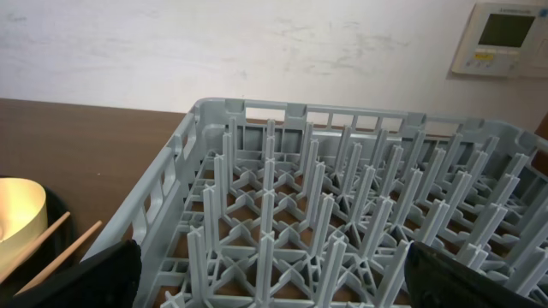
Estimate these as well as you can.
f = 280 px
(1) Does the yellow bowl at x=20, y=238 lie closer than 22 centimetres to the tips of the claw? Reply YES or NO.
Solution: NO
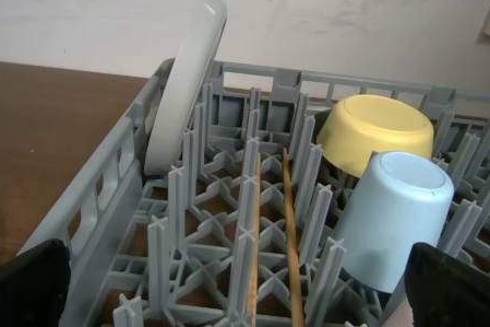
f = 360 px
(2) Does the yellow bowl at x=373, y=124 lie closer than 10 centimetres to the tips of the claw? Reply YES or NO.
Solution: NO
